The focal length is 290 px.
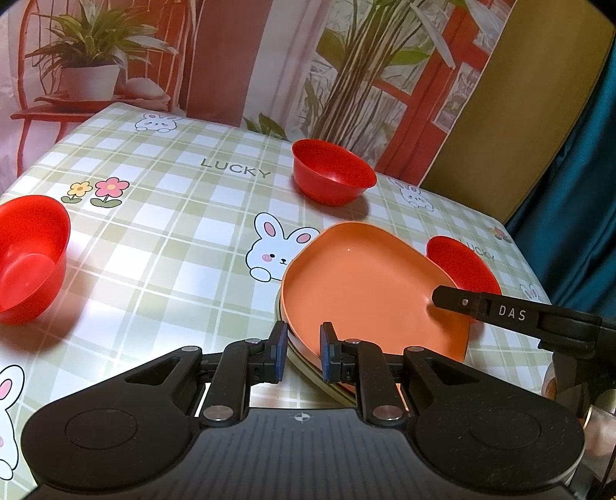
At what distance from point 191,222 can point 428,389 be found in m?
0.246

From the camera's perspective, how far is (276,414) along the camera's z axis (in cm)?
6.0

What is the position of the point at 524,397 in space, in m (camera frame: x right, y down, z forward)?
(0.059, 0.036, 0.053)

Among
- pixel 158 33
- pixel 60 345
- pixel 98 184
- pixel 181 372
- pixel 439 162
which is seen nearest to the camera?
pixel 181 372

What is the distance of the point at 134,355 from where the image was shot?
6.34 inches

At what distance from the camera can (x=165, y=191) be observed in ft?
0.900

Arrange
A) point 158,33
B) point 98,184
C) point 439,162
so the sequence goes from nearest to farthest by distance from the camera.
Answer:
point 98,184, point 158,33, point 439,162

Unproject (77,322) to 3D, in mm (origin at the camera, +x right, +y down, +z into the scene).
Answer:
(-159, 44, 158)

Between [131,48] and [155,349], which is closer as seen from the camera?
[155,349]

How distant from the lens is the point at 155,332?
17.8 cm

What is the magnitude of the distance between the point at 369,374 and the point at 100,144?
1.347 feet

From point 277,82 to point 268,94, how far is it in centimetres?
2.8

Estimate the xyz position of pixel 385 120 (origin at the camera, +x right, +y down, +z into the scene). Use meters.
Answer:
(0.149, -0.248, 0.453)

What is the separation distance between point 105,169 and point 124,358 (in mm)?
232

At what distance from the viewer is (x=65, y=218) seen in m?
0.156

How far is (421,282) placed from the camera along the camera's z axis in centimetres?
24.1

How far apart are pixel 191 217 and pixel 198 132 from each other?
200mm

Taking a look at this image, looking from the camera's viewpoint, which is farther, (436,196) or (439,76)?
(436,196)

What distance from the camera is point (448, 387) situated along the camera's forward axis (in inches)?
2.55

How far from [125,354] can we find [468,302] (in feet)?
0.827

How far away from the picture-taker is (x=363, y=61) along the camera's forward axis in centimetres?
37.7

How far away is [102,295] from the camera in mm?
179

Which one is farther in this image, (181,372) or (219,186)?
(219,186)
